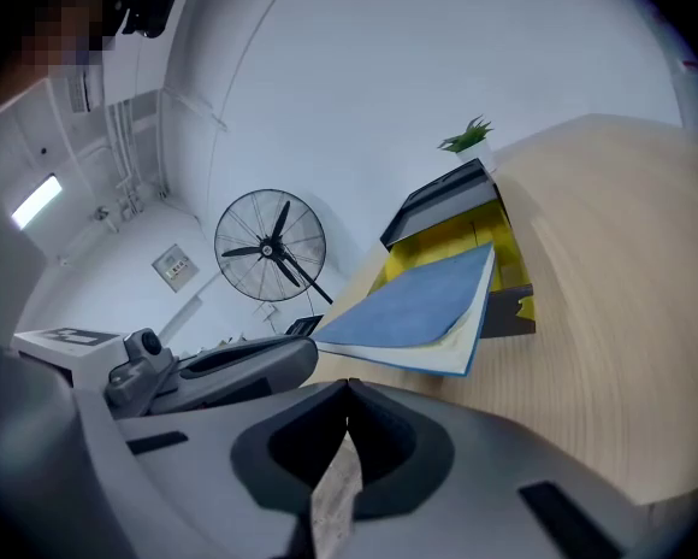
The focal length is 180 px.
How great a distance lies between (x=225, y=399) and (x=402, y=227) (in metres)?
0.37

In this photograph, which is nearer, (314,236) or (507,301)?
(507,301)

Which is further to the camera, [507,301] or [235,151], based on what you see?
[235,151]

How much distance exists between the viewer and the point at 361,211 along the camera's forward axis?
1.06 meters

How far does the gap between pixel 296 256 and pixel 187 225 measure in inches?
87.09

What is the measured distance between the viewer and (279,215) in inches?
43.06

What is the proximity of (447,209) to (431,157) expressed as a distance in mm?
651

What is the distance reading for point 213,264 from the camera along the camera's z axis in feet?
7.37

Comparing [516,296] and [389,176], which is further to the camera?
[389,176]

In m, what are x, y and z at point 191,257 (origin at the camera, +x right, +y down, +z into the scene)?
(-2.172, -0.338, 2.068)

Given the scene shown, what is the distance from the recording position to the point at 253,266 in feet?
3.83

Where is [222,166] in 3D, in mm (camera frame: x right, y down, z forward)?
(-1107, -1004, 1281)

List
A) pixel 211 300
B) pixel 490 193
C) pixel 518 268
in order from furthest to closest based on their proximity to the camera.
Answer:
pixel 211 300 → pixel 490 193 → pixel 518 268

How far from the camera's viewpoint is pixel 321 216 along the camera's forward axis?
3.996ft

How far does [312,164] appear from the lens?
0.98 m

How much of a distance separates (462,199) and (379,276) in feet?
0.62

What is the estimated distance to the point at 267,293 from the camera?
1238 millimetres

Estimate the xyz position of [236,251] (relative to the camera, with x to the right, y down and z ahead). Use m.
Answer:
(-0.743, -0.194, 1.094)

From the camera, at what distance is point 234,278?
1.15 meters

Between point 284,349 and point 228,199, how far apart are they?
6.653 ft

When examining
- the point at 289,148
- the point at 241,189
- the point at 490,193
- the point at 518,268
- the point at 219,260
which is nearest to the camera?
the point at 518,268

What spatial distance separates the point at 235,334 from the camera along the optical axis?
2.28 metres

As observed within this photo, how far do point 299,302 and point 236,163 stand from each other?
167.5 cm
